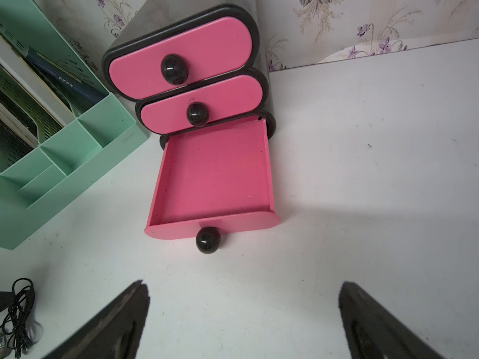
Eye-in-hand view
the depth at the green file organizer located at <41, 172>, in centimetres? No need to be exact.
40

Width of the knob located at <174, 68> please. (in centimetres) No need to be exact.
3

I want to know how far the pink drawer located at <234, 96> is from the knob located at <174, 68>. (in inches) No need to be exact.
3

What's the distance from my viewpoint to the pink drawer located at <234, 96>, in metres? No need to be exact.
0.27

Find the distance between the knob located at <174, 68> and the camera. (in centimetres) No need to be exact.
22

